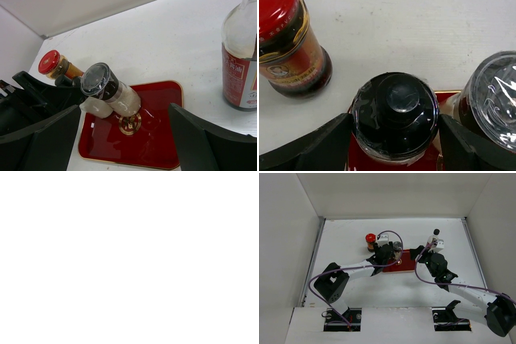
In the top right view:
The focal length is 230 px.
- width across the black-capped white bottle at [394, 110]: 0.051 meters.
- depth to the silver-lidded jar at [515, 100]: 0.131 meters.
